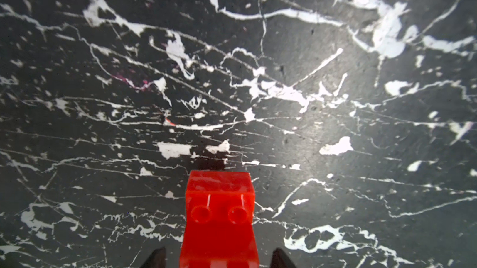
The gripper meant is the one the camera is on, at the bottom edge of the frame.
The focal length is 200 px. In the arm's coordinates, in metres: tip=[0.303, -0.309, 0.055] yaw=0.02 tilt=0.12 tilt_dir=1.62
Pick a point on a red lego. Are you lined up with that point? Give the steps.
Red lego: pixel (219, 260)
Going straight down, the gripper lands at: (219, 260)
Error right in the picture: about -0.001 m
Error up in the picture: about 0.015 m
Picture right, in the arm's axes = (cos(yaw), sin(yaw)) = (cos(0.02), sin(0.02)) = (1.000, 0.020)
Picture up, in the arm's axes = (-sin(yaw), cos(yaw)) = (-0.020, 1.000)
Move = error right * picture right + error up * picture up = -0.001 * (1.000, 0.020) + 0.015 * (-0.020, 1.000) = (-0.001, 0.015) m
New position = tip + move = (0.303, -0.309) + (-0.001, 0.015) = (0.302, -0.294) m
Distance to move = sqrt((-0.001)^2 + 0.015^2) = 0.015 m
Lined up (within 0.02 m)? 0.015 < 0.02, so yes
